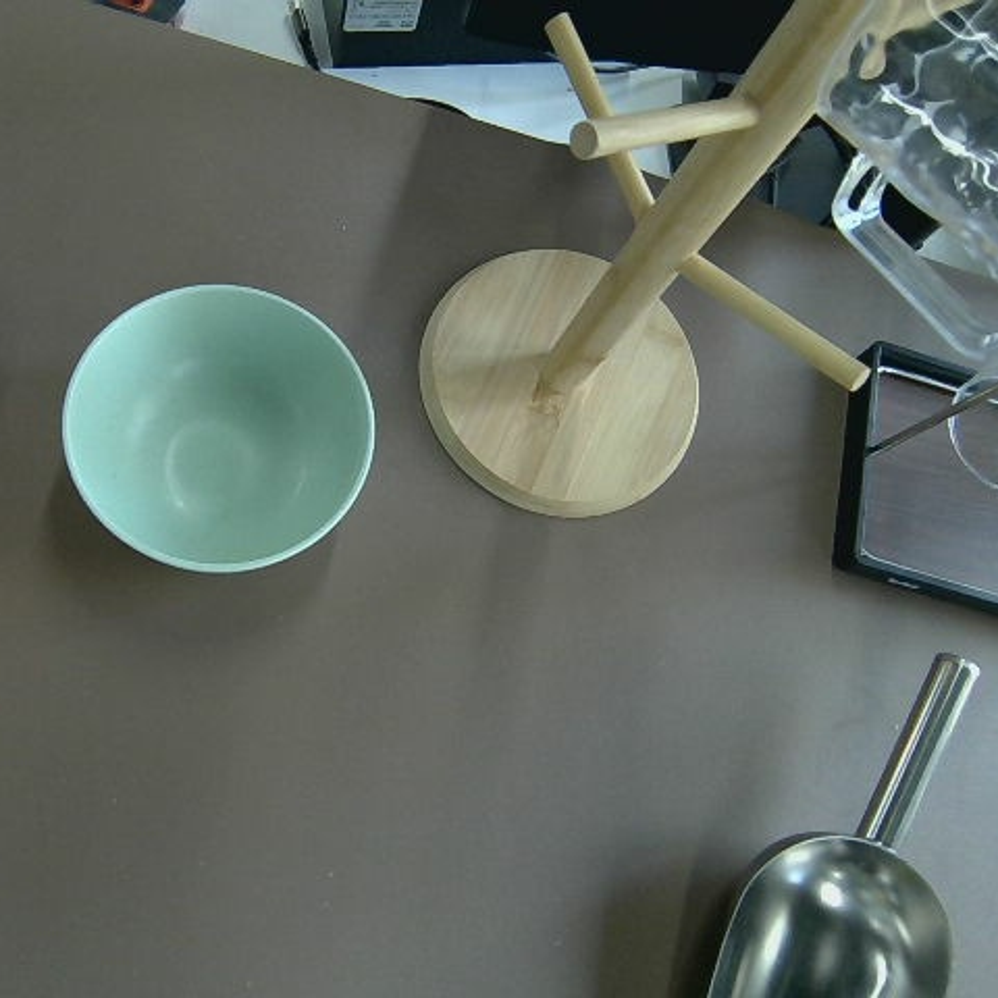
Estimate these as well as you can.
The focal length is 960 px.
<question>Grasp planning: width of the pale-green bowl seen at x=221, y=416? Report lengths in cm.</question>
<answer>13.3 cm, roughly.</answer>
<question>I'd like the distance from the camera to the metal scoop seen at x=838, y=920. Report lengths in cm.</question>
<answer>I'd estimate 42.2 cm.</answer>
